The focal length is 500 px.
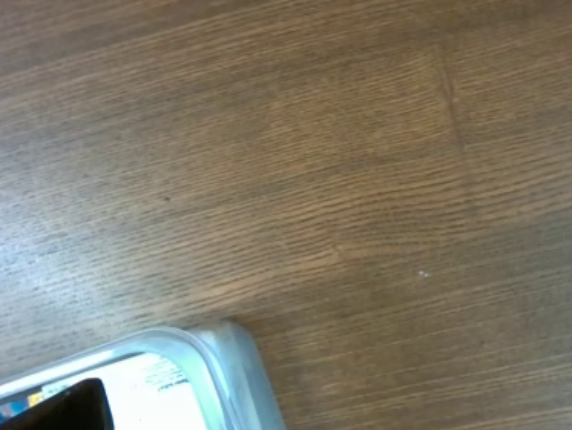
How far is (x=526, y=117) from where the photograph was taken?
0.809ft

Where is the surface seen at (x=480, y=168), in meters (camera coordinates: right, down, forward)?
(0.102, -0.025, 0.249)

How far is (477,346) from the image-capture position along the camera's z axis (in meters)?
0.24

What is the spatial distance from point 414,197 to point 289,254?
7.2cm

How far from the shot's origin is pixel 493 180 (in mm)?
248

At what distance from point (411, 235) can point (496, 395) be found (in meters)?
0.09

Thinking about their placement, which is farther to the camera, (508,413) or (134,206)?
(134,206)

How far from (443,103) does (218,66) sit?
122mm

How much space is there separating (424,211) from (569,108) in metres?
0.10

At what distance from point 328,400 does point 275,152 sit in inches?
5.21

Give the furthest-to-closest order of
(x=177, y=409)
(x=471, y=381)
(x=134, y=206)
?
1. (x=134, y=206)
2. (x=471, y=381)
3. (x=177, y=409)

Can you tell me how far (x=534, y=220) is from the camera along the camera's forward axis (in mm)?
243

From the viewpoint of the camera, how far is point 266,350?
264 millimetres

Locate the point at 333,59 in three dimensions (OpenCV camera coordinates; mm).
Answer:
(26, -83, 266)

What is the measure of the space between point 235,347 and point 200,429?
0.148 ft

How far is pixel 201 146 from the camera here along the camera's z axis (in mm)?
276

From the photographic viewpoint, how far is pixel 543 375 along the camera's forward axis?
238 mm

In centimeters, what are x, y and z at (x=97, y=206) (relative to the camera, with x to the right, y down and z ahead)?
(-9.9, -0.4, 28.4)

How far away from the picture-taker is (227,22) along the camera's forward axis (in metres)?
0.28

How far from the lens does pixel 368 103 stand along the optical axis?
0.26m

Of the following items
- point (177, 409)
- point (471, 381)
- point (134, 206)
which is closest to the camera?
point (177, 409)

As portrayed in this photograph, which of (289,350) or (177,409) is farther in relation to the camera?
(289,350)

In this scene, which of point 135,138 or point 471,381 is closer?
point 471,381
